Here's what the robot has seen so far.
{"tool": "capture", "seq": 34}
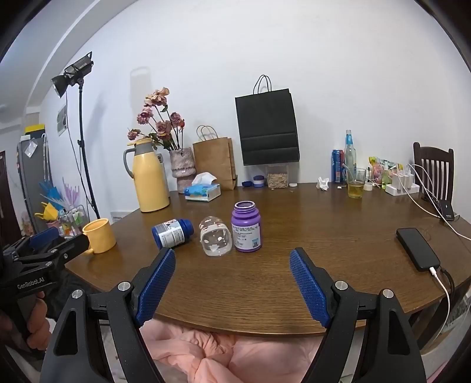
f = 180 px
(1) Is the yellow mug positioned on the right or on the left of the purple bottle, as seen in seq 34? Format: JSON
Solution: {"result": "left"}
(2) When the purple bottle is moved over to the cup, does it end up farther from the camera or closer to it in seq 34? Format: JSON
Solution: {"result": "farther"}
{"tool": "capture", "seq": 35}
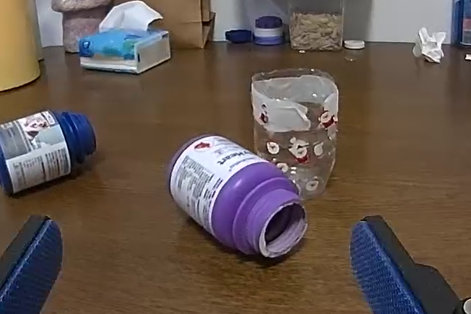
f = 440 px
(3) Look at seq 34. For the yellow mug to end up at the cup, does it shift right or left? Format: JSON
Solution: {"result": "right"}
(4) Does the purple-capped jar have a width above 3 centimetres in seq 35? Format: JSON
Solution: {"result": true}
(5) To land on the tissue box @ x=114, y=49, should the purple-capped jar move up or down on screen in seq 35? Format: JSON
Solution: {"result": "up"}
